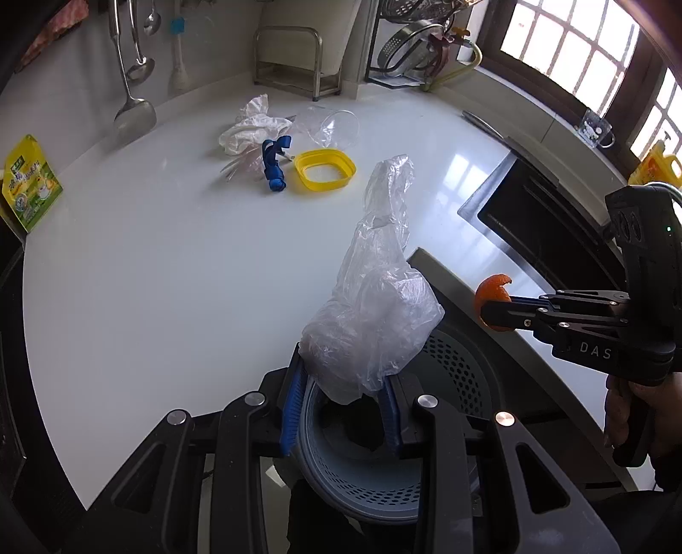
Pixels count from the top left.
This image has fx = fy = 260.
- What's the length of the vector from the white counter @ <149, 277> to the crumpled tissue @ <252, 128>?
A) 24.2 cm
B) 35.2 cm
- A)
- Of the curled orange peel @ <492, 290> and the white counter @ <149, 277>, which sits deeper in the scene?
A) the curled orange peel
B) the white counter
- B)
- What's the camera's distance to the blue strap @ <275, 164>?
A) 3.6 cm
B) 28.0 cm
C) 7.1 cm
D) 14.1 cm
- B)
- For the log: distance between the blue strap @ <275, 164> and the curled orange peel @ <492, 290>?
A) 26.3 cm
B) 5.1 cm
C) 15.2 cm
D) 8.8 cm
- A)
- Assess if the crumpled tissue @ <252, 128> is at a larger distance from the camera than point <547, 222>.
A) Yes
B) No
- B)
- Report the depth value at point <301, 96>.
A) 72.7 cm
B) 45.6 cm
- B)
